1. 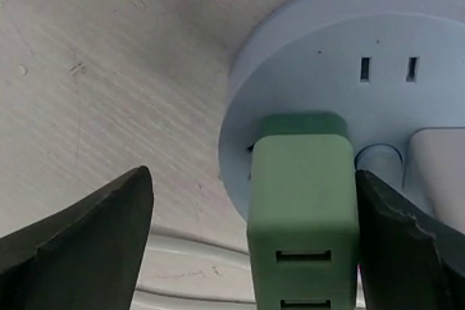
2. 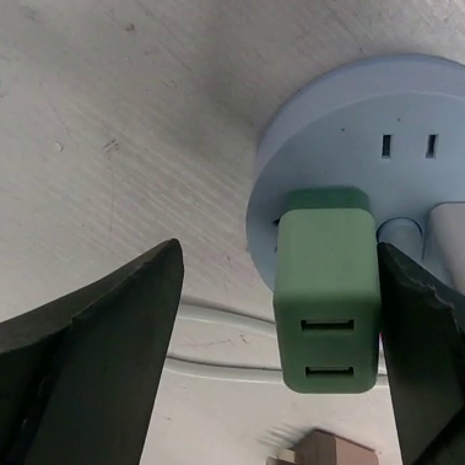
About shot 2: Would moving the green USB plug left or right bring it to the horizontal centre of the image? left
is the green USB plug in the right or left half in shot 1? right
